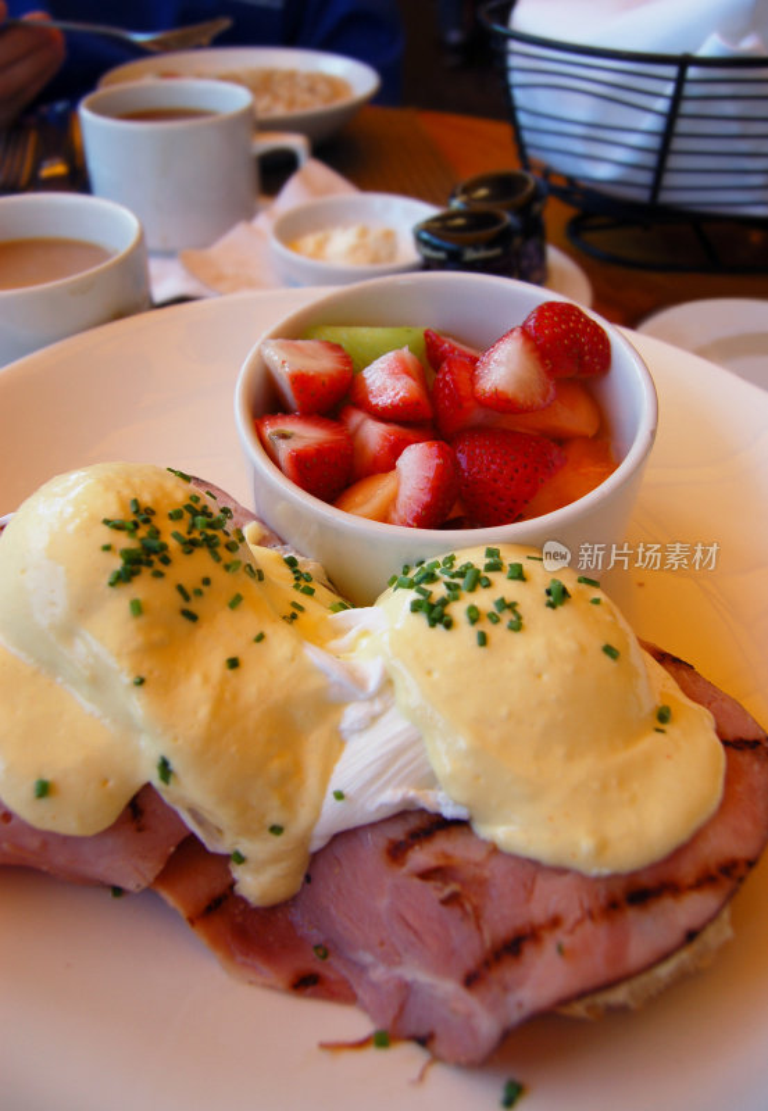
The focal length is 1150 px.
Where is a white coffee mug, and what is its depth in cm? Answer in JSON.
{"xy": [178, 156], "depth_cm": 48.7}
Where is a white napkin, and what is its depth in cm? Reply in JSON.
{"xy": [242, 245], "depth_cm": 50.7}
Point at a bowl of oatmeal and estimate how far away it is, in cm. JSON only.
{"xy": [271, 82], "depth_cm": 61.5}
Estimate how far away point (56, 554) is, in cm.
28.4
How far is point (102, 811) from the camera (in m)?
0.281
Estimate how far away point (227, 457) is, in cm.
39.0
